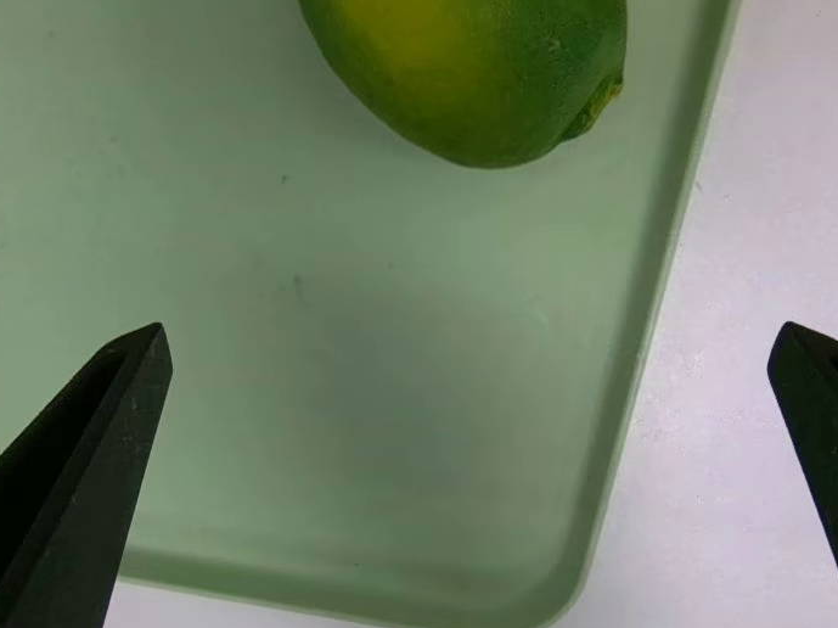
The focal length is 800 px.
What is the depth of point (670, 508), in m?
0.272
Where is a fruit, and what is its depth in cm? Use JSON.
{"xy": [466, 27], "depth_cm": 16.6}
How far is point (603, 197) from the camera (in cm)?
24.0
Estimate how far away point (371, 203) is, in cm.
24.5
